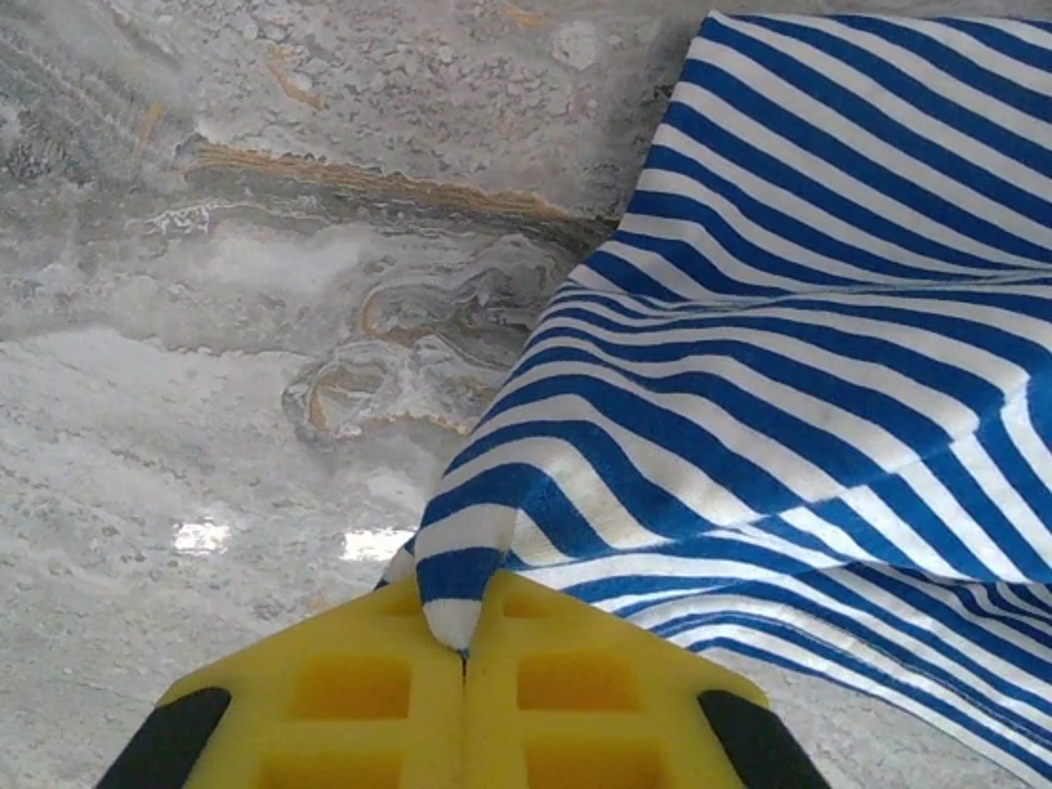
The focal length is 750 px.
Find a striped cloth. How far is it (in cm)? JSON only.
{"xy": [761, 438], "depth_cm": 10.6}
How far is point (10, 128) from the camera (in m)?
0.159
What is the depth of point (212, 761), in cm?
5.4
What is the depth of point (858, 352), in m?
0.113
